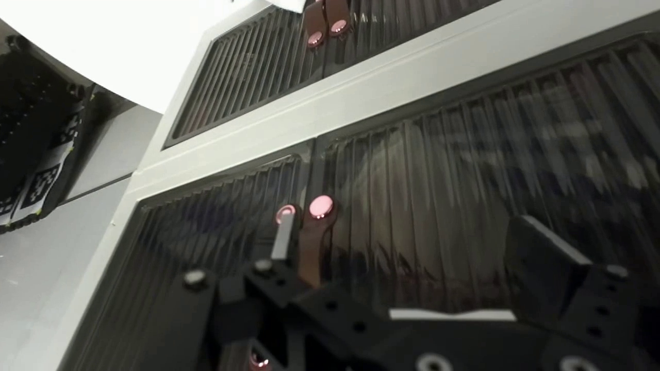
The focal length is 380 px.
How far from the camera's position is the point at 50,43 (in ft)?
2.117

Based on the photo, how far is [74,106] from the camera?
1897mm

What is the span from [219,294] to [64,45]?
2.417ft

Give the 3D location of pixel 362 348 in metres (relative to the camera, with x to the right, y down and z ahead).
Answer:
(0.006, 0.034, 0.079)

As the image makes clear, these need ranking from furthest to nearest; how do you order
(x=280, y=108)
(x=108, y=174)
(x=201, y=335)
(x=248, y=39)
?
(x=108, y=174)
(x=248, y=39)
(x=280, y=108)
(x=201, y=335)

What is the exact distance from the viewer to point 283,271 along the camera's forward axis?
0.114m

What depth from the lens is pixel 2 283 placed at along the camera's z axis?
4.854 ft

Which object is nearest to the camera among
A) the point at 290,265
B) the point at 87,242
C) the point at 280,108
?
the point at 290,265

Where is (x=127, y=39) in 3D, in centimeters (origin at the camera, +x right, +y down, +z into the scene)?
(-33.7, -24.2, 62.2)

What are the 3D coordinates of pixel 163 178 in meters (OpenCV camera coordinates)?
(-0.163, -0.008, 0.366)

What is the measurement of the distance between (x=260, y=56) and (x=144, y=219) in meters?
0.211

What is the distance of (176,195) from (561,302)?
30.7cm

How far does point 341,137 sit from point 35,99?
81.30 inches

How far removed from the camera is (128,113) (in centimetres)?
176.0

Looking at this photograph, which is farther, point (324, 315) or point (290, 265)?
point (290, 265)

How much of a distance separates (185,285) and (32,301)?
5.206 ft

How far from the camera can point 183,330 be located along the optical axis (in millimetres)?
89

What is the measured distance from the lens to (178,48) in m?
0.625

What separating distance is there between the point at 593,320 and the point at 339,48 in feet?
0.997

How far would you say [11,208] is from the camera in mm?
1727

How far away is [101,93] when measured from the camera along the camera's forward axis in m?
1.872

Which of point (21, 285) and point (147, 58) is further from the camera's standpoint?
point (21, 285)

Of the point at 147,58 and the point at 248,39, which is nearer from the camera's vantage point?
the point at 248,39
